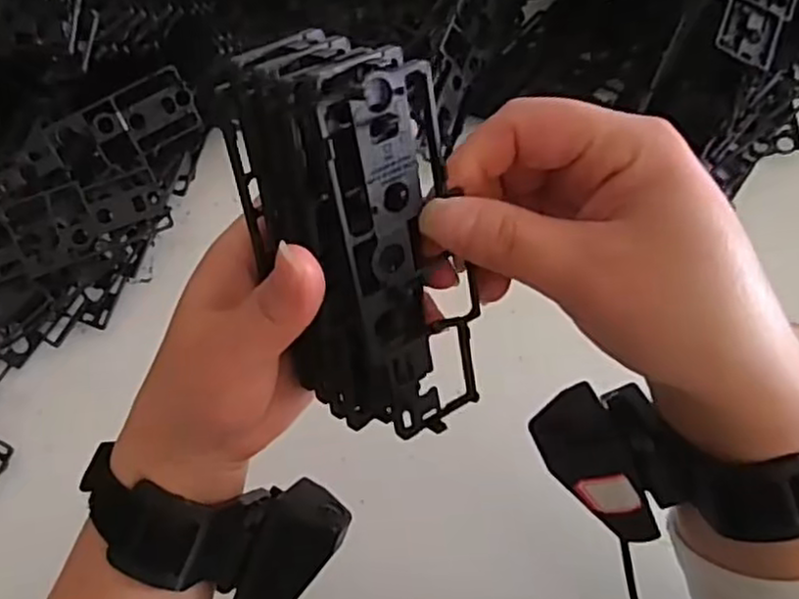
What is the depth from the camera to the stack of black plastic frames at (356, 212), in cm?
22.3
